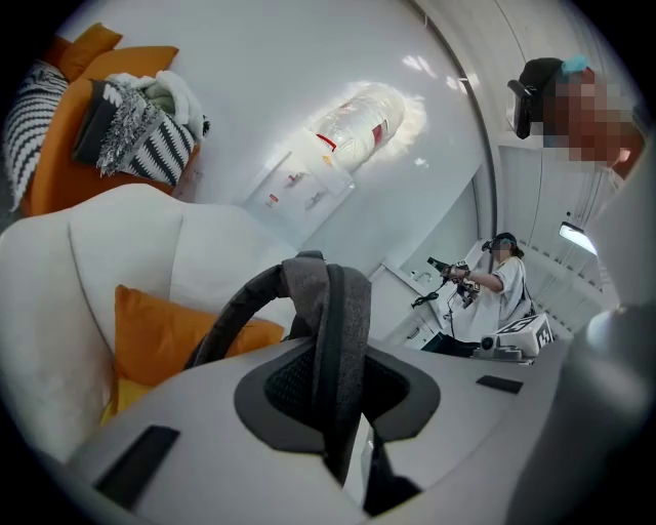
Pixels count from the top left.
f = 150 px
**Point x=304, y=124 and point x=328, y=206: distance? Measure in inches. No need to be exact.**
I get 20 inches.

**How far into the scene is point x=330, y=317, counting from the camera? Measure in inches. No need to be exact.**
I'd estimate 4 inches.

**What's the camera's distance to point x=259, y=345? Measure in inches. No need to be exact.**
The camera is 12 inches from point x=259, y=345.

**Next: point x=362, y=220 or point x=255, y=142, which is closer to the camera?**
Point x=255, y=142 sits closer.

